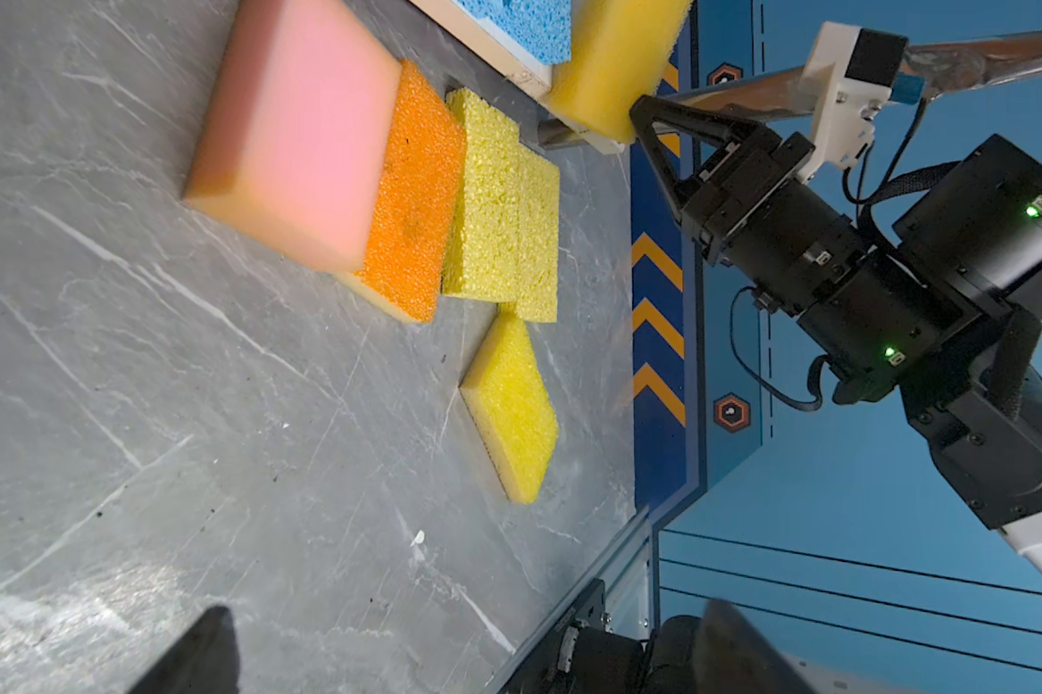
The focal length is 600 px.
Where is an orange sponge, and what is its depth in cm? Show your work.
Pixel: (394, 281)
Opposite edges: (381, 308), (444, 103)
Size in the image = √((444 - 381)² + (308 - 103)²) = 214 px
Real size ≈ 11.8 cm
Distance from the camera = focal length × real size / size in the image = 600 × 11.8 / 214 = 33.1 cm
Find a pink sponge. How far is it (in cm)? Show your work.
Pixel: (304, 99)
Opposite edges: (216, 87), (388, 137)
Size in the image = √((388 - 216)² + (137 - 87)²) = 179 px
Real size ≈ 7.5 cm
Distance from the camera = focal length × real size / size in the image = 600 × 7.5 / 179 = 25.1 cm
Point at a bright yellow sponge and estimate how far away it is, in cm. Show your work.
Pixel: (483, 259)
Opposite edges: (480, 299), (485, 101)
Size in the image = √((485 - 480)² + (299 - 101)²) = 198 px
Real size ≈ 12.2 cm
Distance from the camera = focal length × real size / size in the image = 600 × 12.2 / 198 = 37.0 cm
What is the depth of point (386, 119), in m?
0.28
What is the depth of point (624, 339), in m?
0.72
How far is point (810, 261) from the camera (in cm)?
32.6
